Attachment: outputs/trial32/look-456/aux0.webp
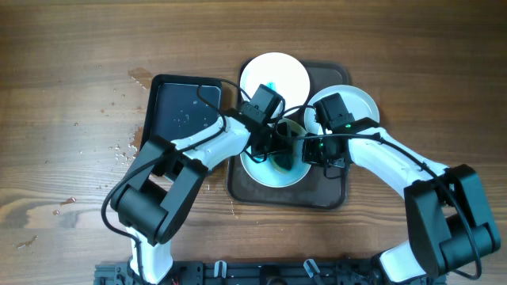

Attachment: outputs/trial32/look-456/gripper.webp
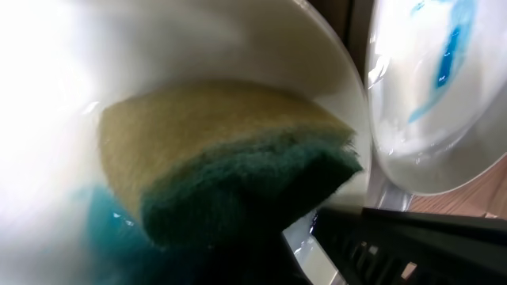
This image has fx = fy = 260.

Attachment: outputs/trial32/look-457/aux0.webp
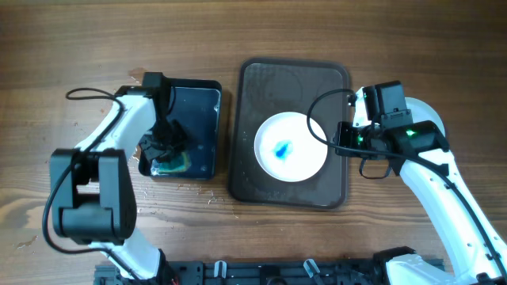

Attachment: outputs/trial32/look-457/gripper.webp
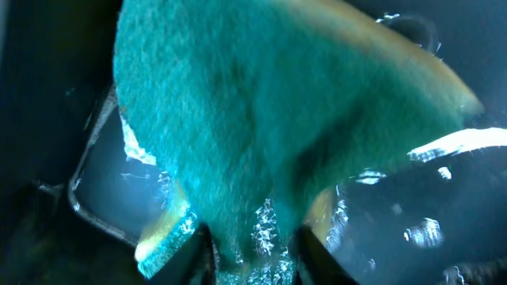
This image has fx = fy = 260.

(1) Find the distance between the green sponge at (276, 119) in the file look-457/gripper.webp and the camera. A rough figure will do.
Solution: The photo places the green sponge at (276, 119) in the file look-457/gripper.webp at a depth of 77 millimetres.
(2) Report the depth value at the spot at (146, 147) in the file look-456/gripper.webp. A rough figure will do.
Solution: Seen from the camera, the spot at (146, 147) in the file look-456/gripper.webp lies at a depth of 72 millimetres.
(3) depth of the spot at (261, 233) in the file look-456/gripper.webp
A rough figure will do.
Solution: The spot at (261, 233) in the file look-456/gripper.webp lies at roughly 88 millimetres from the camera.
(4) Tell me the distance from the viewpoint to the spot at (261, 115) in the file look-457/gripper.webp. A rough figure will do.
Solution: By my estimate, the spot at (261, 115) in the file look-457/gripper.webp is 77 millimetres from the camera.
